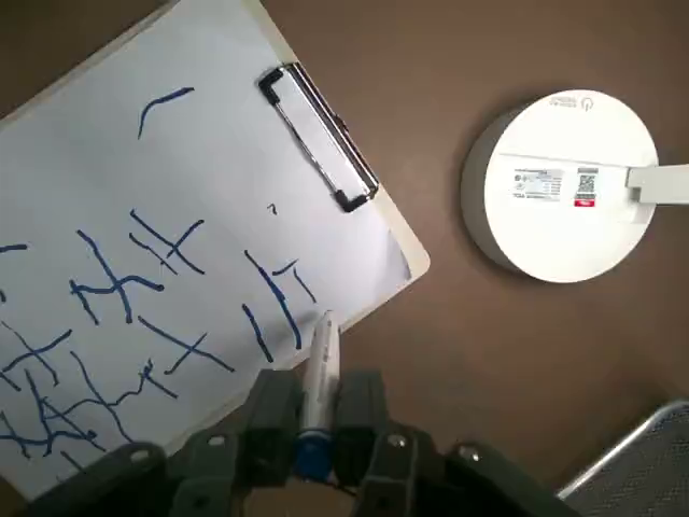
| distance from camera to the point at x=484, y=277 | 29.1 centimetres. |
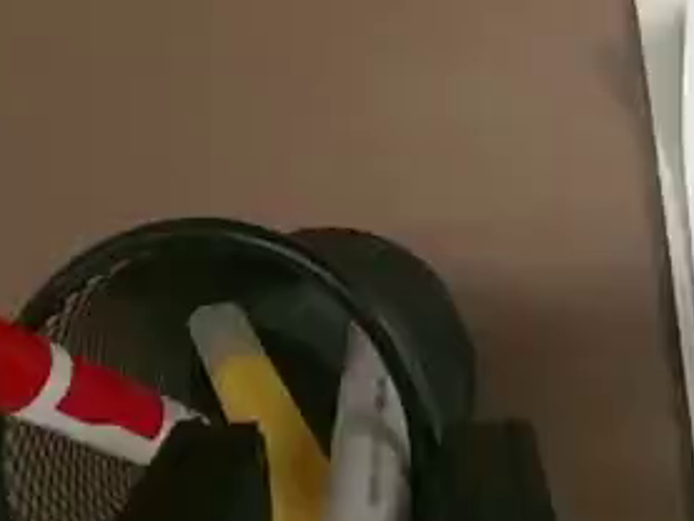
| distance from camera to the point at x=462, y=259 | 26.7 centimetres. |
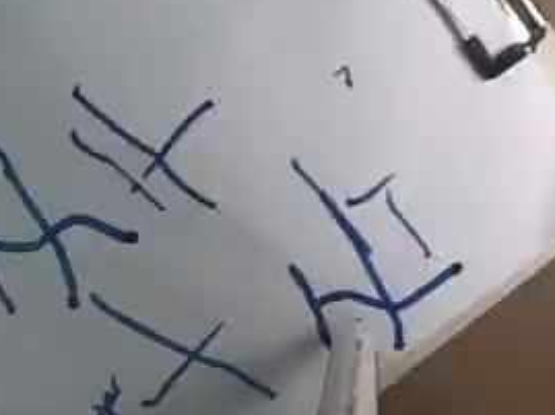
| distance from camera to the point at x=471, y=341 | 27.4 centimetres. |
